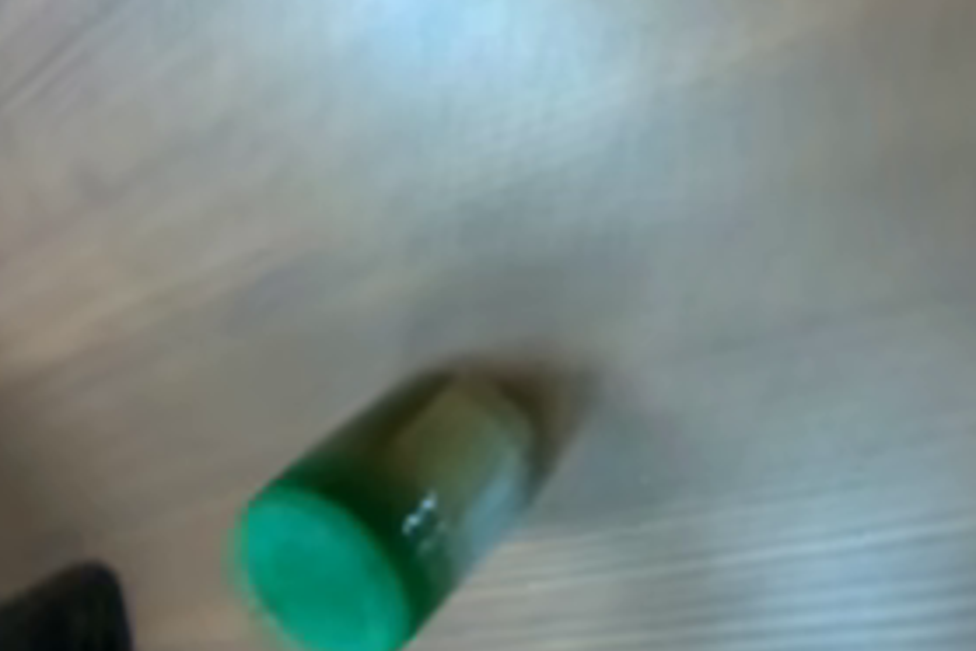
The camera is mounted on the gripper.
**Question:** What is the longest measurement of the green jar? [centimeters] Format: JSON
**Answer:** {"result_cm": 10.2}

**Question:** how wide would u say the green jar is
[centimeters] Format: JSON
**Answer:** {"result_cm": 5.9}

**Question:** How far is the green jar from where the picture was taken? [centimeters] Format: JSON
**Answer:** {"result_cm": 33.0}

